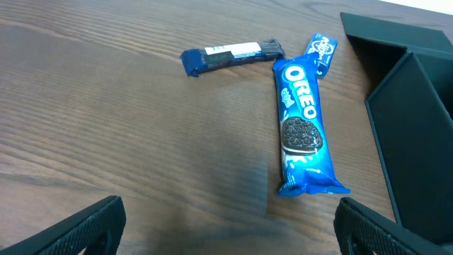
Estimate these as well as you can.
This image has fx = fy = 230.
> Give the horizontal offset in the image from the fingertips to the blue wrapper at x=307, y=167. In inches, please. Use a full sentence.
Centering the tool tip on the blue wrapper at x=307, y=167 calls for a sideways translation of 2.6 inches right.
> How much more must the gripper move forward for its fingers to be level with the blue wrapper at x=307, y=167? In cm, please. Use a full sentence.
The fingertips would come level with the blue wrapper at x=307, y=167 after a forward move of 8.7 centimetres.
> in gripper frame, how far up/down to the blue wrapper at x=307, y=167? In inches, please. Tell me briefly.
It's 1.6 inches down in the gripper's frame.
